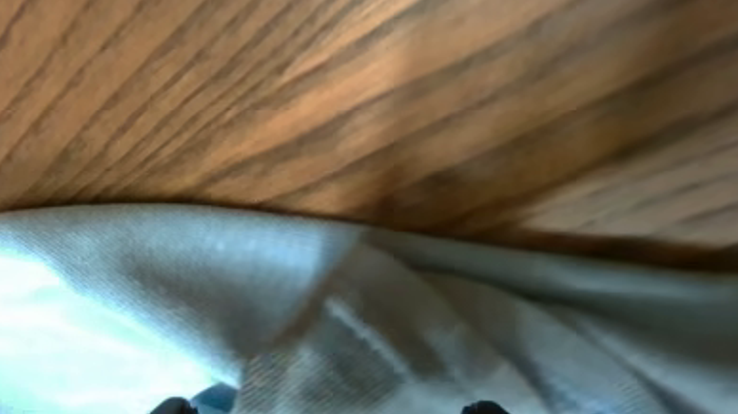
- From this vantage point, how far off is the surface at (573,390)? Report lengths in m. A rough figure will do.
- 0.12m
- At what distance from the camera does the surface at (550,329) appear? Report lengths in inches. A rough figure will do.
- 5in
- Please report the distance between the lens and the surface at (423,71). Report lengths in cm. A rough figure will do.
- 11cm
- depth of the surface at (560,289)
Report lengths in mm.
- 114mm
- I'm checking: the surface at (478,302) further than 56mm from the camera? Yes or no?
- Yes
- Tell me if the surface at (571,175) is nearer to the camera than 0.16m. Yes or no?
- Yes
